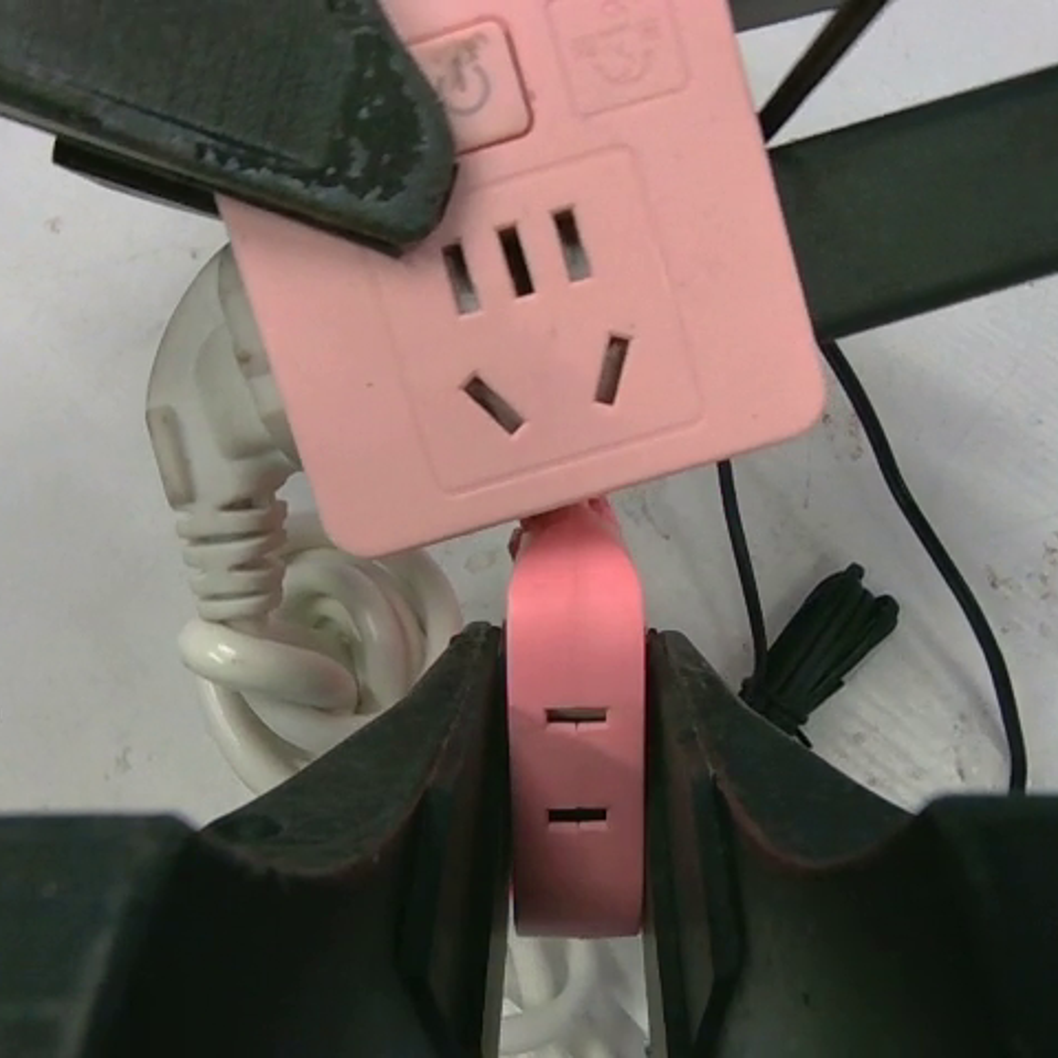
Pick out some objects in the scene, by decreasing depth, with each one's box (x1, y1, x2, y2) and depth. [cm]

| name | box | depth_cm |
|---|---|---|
| black bundled cable | [741, 564, 899, 745] | 23.5 |
| black bundled cable | [719, 0, 1027, 794] | 23.1 |
| white coiled cable | [148, 247, 608, 1058] | 16.0 |

